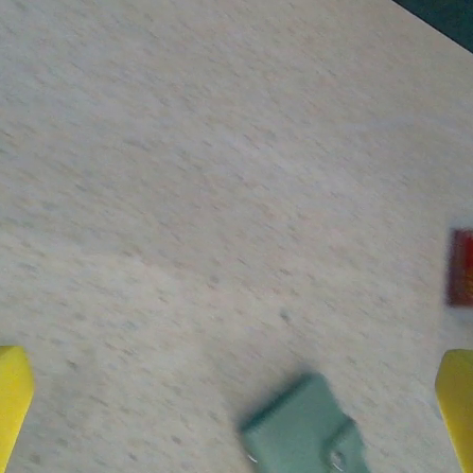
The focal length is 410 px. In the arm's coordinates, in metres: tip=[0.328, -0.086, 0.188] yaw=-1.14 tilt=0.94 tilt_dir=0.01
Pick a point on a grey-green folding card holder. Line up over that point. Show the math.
Grey-green folding card holder: pixel (301, 435)
Spot straight below the gripper: (83, 368)
Offset right in the picture ~ 0.147 m
Offset up in the picture ~ -0.041 m
Picture right, in the arm's axes = (cos(yaw), sin(yaw)) = (cos(-1.14), sin(-1.14)) = (0.418, -0.909)
Picture up, in the arm's axes = (-sin(yaw), cos(yaw)) = (0.909, 0.418)
Move = offset right * picture right + offset up * picture up = 0.147 * (0.418, -0.909) + (-0.041) * (0.909, 0.418) = (0.024, -0.151) m
New position = tip + move = (0.328, -0.086) + (0.024, -0.151) = (0.352, -0.237) m
Distance to move = sqrt(0.024**2 + (-0.151)**2) = 0.153 m
Lined up before moving (within 0.02 m)? 0.153 >= 0.02, so no
